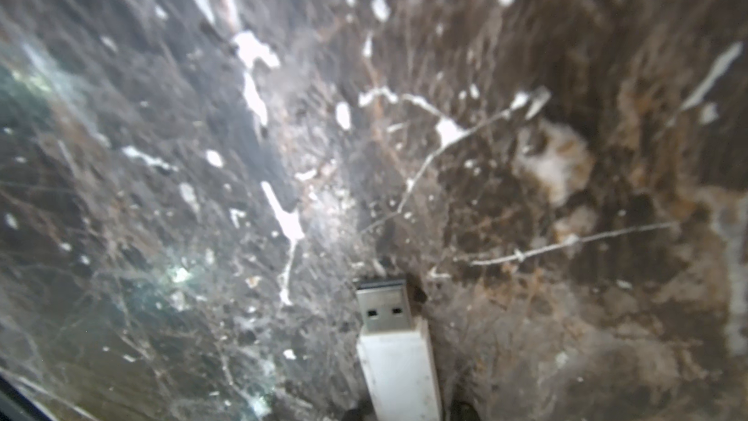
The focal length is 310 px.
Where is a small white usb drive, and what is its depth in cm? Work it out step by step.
Position in the image: (396, 359)
Edge pixels: (363, 373), (433, 360)
Size in the image = √((433 - 363)² + (373 - 360)²) = 71 px
Real size ≈ 1.9 cm
Depth = focal length × real size / size in the image = 310 × 1.9 / 71 = 8.3 cm
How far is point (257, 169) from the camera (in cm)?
6.8
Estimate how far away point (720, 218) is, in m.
0.064
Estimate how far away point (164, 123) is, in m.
0.066
